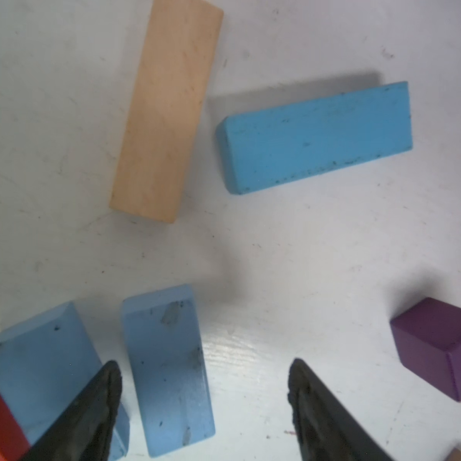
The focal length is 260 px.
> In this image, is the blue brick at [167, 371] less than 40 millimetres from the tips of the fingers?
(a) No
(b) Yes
b
